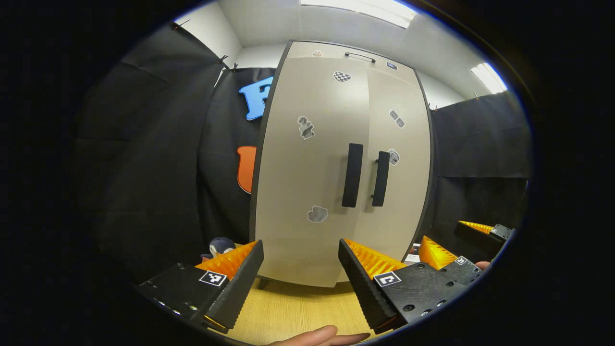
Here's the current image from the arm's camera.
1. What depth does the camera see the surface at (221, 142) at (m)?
~0.80m.
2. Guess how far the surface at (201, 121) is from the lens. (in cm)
~69cm.
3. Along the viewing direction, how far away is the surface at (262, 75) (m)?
~0.79m.
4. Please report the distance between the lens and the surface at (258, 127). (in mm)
~861mm.
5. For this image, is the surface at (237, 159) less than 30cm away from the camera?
No.
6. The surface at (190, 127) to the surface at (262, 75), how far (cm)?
~60cm.
